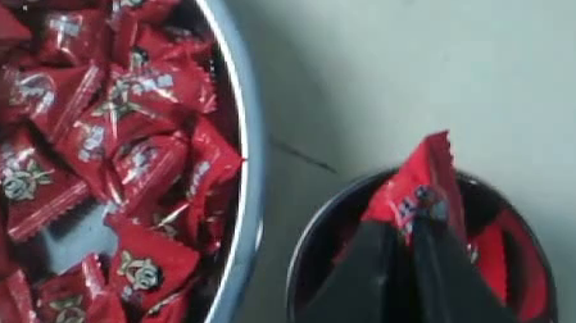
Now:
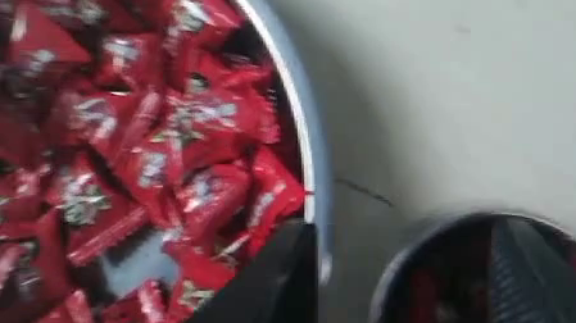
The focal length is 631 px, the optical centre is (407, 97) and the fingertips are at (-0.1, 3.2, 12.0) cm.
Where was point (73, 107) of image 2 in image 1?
[15, 83]
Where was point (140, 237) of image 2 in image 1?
[82, 211]
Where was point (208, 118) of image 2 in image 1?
[145, 89]
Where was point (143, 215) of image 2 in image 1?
[84, 189]
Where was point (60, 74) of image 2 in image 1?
[2, 52]
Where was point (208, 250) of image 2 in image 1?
[145, 221]
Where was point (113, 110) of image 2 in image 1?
[53, 85]
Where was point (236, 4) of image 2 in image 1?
out of view
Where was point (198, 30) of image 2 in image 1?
[140, 4]
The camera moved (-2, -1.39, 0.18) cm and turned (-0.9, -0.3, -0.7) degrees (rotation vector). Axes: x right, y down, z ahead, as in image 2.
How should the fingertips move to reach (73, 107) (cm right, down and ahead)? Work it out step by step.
In image 1: (15, 83)
Lens distortion: small
Corrected for the turn = (15, 83) rotated by (0.9, 0.3, 0.7) degrees = (20, 68)
Parallax in x = 20 - 73 = -53 px
Pixels from centre = 20 - 407 = -387 px
Depth = (focal length · move right - pixels from centre · move ahead) / parallax = (631 · (-2) - (-387) · 0.18) / (-53) = (-1262 - (-69.66)) / (-53) = -1192.34 / (-53) = 22.5 cm
Right of the camera = (x - centre x) · depth / focal length = (73 - 407) · 22.5 / 631 = -11.9 cm
Down from the camera = (y - centre y) · depth / focal length = (107 - 97) · 22.5 / 631 = 0.4 cm
From the fingertips = (right, down, depth) - fingertips = (-11.9, 0.4, 22.5) - (-0.1, 3.2, 12.0) = (-11.8, -2.8, 10.5) cm
Between the fingers? no
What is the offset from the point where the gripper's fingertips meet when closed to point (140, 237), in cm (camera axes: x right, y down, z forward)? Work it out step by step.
In image 1: (82, 211)
Lens distortion: small
Corrected for the turn = (82, 211) rotated by (0.9, 0.3, 0.7) degrees = (86, 197)
Parallax in x = 86 - 140 = -54 px
Pixels from centre = 86 - 407 = -321 px
Depth = (focal length · move right - pixels from centre · move ahead) / parallax = (631 · (-2) - (-321) · 0.18) / (-54) = (-1262 - (-57.78)) / (-54) = -1204.22 / (-54) = 22.3 cm
Right of the camera = (x - centre x) · depth / focal length = (140 - 407) · 22.3 / 631 = -9.4 cm
Down from the camera = (y - centre y) · depth / focal length = (237 - 97) · 22.3 / 631 = 4.9 cm
From the fingertips = (right, down, depth) - fingertips = (-9.4, 4.9, 22.3) - (-0.1, 3.2, 12.0) = (-9.3, 1.7, 10.3) cm
Between the fingers? no
